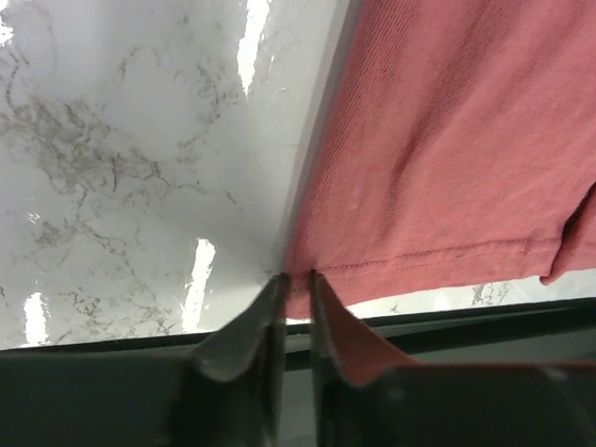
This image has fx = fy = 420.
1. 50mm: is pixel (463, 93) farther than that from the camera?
Yep.
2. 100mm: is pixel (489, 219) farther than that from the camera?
Yep.
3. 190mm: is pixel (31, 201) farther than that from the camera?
Nope.
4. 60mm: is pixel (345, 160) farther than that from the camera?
Yep.
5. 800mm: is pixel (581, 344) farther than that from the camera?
Nope.
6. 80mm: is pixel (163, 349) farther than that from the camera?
Yep.
